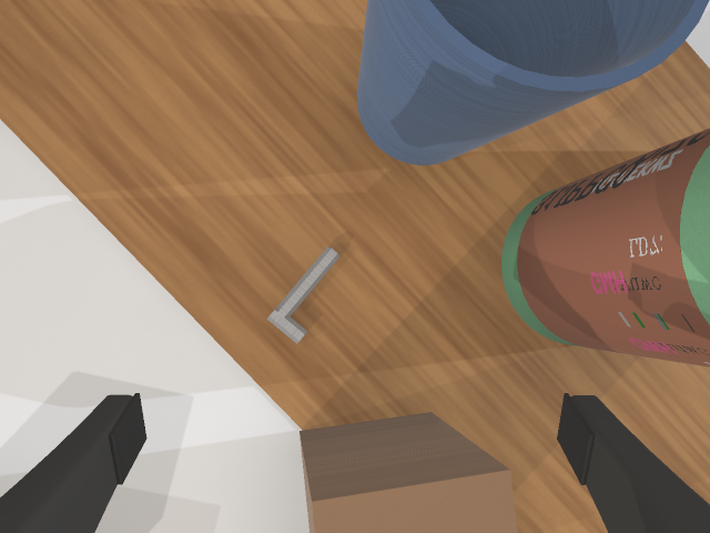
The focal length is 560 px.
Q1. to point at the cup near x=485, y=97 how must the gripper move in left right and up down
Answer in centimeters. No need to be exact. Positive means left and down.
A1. -3, -6

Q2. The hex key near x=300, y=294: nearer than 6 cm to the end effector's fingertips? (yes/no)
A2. No.

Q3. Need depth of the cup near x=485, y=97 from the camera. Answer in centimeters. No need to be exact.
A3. 12

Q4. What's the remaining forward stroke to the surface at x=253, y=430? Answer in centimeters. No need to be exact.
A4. 7

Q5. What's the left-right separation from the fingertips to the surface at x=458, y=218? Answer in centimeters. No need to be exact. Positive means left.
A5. -4

